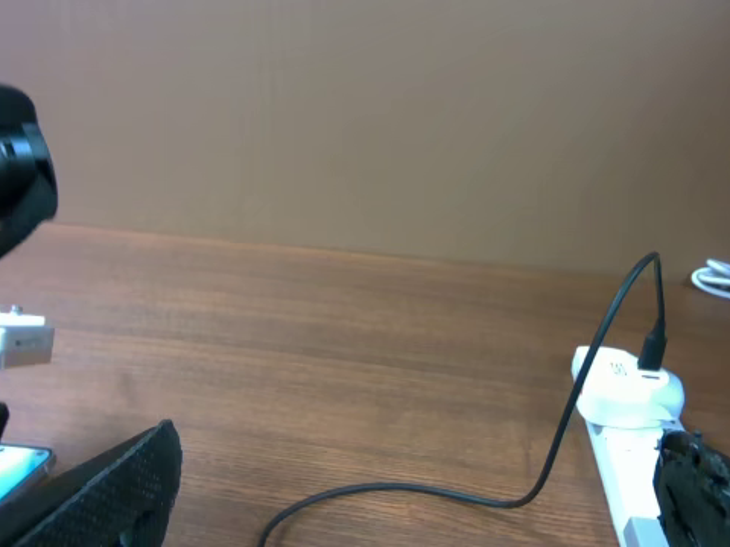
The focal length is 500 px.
### Where is the phone vertically relative to where my hand is pointing, in the wrist camera image (cm)?
down 16.0

### Would the hand remain short of the phone following a 40 cm forward move along its axis? Return a boolean.
False

### What lateral offset separates the phone from the gripper's fingertips (cm)?
left 24.2

